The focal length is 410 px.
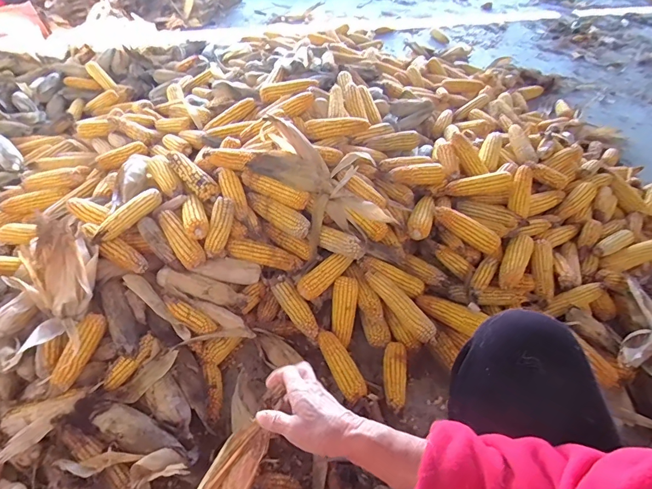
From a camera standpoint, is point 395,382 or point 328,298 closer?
point 395,382

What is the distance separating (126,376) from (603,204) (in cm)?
135.5

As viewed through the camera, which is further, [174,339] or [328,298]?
[328,298]

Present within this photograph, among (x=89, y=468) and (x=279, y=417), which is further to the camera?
(x=89, y=468)

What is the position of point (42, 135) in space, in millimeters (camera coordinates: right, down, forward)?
(-1039, -400, 1491)

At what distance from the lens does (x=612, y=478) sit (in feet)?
0.955

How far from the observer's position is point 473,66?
2.199 metres

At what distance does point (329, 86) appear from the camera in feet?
4.587

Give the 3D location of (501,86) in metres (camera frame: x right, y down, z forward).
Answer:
(0.826, -0.743, 1.920)

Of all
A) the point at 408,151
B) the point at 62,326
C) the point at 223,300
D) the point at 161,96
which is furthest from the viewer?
the point at 161,96

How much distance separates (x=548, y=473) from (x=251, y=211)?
2.435 ft

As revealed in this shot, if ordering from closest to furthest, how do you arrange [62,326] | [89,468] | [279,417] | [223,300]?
[279,417], [89,468], [62,326], [223,300]

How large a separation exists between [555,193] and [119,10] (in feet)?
7.812

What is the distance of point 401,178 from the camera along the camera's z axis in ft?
3.568

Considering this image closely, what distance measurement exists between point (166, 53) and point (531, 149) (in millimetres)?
1718

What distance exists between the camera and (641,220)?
4.133ft

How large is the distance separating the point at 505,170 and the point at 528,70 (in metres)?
1.587

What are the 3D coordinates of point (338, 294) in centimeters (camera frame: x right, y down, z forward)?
(2.8, 11.5, 93.6)

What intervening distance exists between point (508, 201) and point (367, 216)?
0.426m

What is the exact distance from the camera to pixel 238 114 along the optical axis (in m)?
1.234

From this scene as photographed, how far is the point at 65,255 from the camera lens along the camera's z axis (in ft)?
2.477

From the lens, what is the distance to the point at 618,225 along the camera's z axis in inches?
47.29

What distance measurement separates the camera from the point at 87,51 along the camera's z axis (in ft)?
6.235
